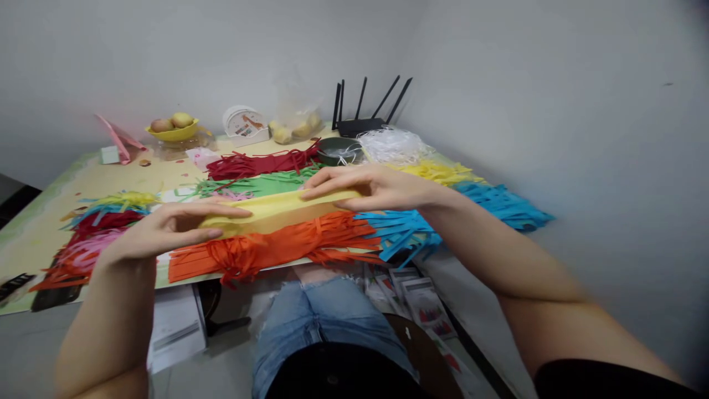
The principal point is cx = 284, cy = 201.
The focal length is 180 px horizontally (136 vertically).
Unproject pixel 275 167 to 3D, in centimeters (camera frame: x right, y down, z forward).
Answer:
(-3.1, -16.0, 62.9)

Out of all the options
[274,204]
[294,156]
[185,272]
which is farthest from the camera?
[294,156]

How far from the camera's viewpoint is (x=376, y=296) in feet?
3.247

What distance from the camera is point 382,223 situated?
16.90 inches

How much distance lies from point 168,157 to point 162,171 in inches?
4.28

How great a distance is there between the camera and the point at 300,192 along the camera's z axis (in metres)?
0.212

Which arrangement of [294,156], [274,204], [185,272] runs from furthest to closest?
[294,156] → [185,272] → [274,204]

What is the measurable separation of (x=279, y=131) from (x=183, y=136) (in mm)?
355

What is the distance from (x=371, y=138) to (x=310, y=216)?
0.598 metres

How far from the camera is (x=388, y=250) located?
1.298 feet

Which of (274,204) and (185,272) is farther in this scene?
(185,272)

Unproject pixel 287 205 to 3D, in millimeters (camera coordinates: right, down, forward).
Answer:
(3, 7, 208)

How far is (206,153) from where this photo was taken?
27.27 inches

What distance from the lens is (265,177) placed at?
59.3 centimetres

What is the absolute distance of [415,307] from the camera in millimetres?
888

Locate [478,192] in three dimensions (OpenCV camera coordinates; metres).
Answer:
(0.505, -0.030, 0.460)

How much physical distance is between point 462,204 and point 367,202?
0.321ft

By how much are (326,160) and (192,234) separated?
22.07 inches

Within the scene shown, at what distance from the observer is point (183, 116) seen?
65.8 cm

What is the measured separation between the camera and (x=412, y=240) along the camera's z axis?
1.349 feet

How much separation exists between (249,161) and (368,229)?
0.484 m

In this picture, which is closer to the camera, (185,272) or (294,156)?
(185,272)
